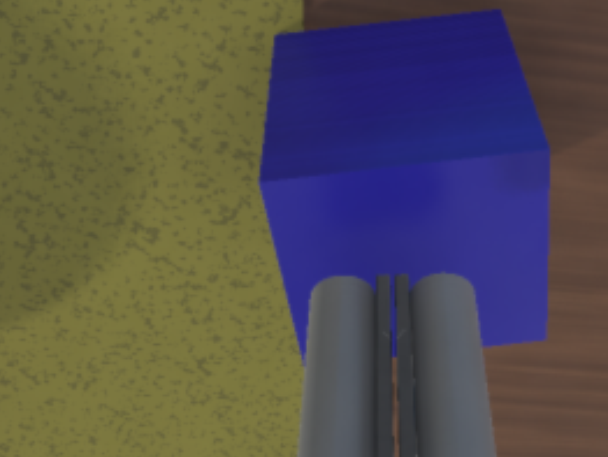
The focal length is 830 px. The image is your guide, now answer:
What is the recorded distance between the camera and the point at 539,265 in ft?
0.487

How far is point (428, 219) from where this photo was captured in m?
0.141

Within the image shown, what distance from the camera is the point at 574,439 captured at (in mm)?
271

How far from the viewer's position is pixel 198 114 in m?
0.185

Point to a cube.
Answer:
(409,165)

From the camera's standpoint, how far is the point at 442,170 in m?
0.134
